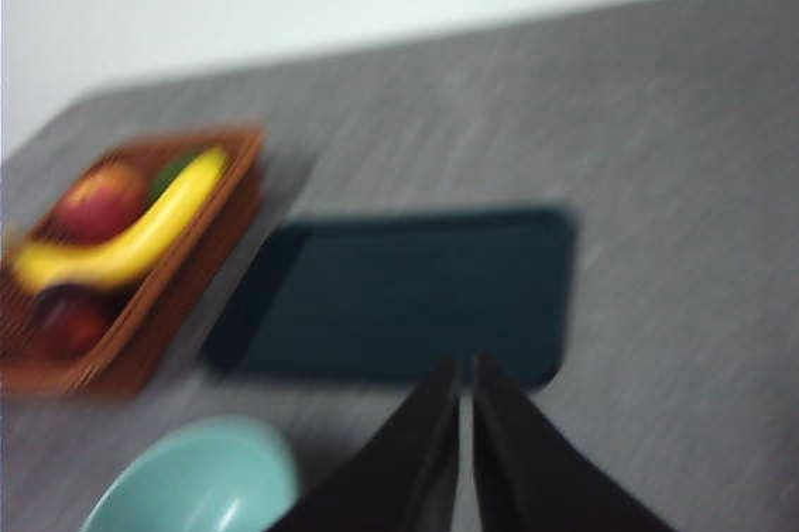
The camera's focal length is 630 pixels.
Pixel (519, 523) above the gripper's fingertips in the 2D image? Nope.
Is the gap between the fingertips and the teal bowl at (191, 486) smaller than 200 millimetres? nope
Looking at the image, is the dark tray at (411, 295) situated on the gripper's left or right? The dark tray at (411, 295)? left.
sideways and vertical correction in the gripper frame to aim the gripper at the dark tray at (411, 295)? It's 37 millimetres to the left and 142 millimetres down.
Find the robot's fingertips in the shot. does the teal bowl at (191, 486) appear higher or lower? In the shot, the teal bowl at (191, 486) appears lower than the robot's fingertips.
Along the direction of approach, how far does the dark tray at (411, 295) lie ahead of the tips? I'd say 302 millimetres.
